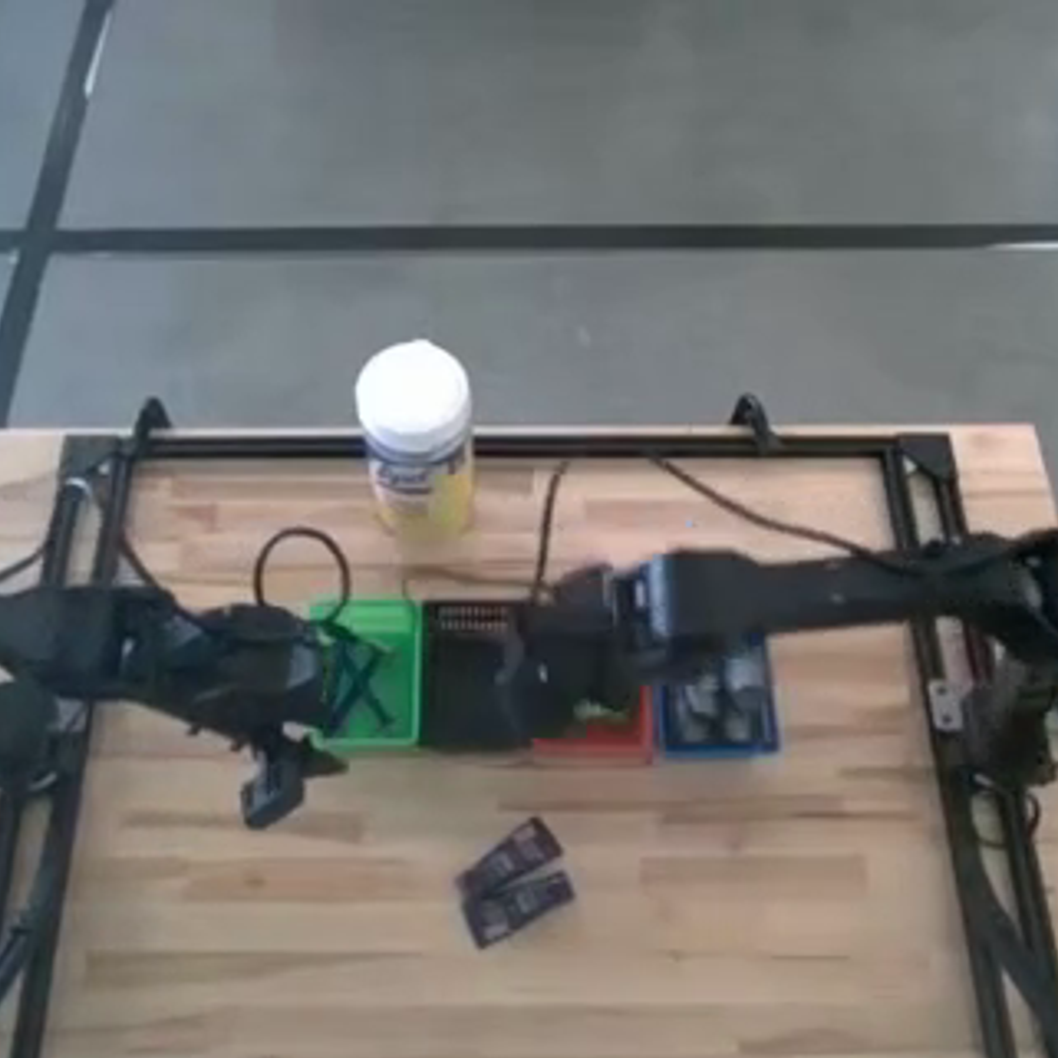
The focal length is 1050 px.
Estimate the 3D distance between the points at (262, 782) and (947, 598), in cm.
49.7
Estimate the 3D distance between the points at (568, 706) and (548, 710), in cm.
2.4
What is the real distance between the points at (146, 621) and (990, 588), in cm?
55.6
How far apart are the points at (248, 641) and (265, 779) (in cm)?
12.8
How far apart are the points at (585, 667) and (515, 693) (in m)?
0.105
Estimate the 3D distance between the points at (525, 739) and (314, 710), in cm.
19.1
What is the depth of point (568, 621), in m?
0.721
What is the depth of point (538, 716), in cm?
82.4
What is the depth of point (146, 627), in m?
0.736
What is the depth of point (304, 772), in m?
0.798
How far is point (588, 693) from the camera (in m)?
0.850
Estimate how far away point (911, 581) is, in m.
0.658
